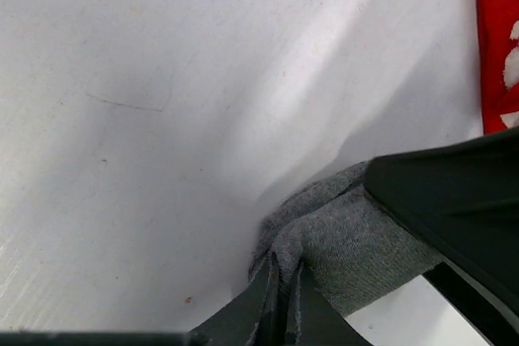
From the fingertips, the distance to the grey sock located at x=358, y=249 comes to 28mm.
